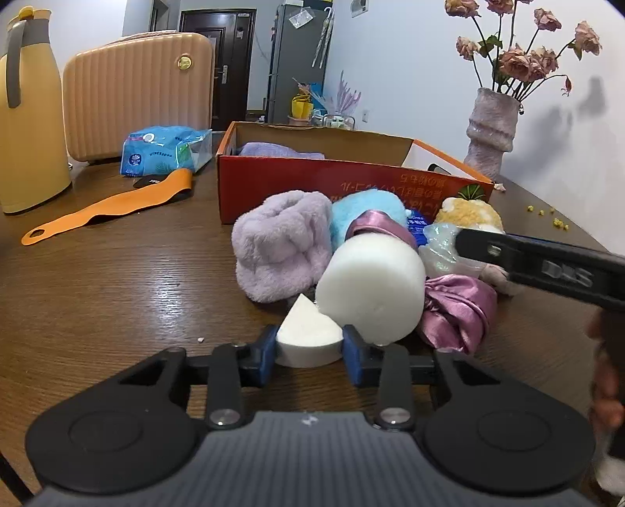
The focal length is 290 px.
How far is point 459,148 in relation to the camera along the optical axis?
38.91 inches

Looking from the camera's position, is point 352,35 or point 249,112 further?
point 249,112

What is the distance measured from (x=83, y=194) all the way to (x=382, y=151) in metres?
0.48

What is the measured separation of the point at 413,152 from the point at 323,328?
42.4cm

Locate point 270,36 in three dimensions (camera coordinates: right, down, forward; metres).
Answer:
(-0.614, -3.344, 3.367)

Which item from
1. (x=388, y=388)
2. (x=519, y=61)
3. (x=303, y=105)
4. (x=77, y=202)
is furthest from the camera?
(x=303, y=105)

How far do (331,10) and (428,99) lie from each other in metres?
2.01

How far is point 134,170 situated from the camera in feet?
1.18

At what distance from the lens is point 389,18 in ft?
4.17

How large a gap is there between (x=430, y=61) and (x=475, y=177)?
1.14m

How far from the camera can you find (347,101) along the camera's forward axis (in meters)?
2.02

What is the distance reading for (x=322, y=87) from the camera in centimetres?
256.0

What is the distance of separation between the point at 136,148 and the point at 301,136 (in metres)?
0.26

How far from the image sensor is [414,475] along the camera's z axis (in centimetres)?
4.0

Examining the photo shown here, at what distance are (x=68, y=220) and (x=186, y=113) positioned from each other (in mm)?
277

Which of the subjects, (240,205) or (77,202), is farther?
(77,202)

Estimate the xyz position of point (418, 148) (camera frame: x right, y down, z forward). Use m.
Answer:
(0.184, -0.195, 0.455)

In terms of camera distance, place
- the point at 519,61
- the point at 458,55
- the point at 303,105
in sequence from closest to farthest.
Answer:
1. the point at 519,61
2. the point at 458,55
3. the point at 303,105

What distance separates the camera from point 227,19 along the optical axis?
306.5cm

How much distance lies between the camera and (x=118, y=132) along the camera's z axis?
39.7 centimetres

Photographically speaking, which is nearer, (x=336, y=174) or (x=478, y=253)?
(x=478, y=253)

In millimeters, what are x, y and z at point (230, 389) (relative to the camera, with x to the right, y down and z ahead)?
(-22, 35, 72)

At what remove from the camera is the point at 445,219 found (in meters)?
0.25
